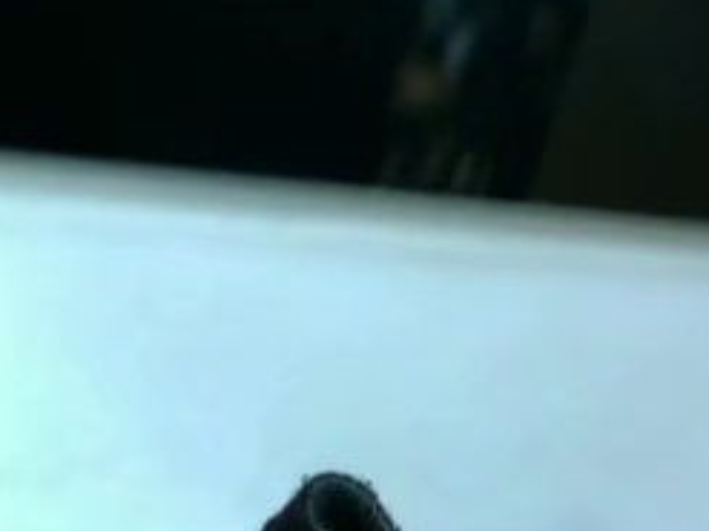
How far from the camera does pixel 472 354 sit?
79.2 centimetres

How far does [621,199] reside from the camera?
872 mm

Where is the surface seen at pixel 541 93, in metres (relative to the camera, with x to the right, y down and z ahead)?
(0.163, -0.149, 0.807)

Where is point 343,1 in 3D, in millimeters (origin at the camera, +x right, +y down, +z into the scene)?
(-8, -203, 730)

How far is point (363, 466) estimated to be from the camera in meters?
0.808

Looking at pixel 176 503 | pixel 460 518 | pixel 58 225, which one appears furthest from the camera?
pixel 460 518

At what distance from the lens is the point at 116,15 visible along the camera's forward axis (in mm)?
691

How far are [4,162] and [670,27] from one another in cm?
56.2

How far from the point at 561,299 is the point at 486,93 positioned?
188 millimetres

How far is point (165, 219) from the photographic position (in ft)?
2.157

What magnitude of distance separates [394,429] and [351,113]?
269 millimetres

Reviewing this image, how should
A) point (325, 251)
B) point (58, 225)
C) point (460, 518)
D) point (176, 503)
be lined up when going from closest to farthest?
point (58, 225) → point (325, 251) → point (176, 503) → point (460, 518)

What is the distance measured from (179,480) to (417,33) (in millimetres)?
406

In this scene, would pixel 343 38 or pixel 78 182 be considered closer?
pixel 78 182

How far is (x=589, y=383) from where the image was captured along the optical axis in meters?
0.854

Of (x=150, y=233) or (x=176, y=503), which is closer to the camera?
(x=150, y=233)

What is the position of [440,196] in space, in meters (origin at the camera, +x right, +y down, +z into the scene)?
(0.076, -0.060, 0.815)

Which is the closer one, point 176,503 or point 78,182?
point 78,182

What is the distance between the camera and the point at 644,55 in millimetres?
819

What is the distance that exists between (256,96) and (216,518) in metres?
0.347

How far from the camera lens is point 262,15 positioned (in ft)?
2.352

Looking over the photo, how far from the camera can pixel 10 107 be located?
2.283ft

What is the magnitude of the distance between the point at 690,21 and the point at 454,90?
0.227 metres
